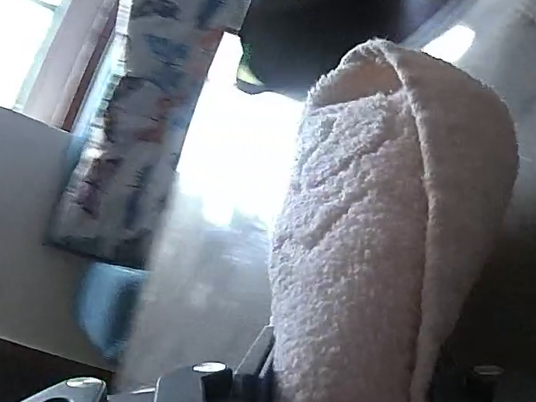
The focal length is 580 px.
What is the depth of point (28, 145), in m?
1.792
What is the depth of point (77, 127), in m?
1.984
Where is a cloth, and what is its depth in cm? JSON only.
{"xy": [407, 149], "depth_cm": 12.1}
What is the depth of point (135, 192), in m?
1.699
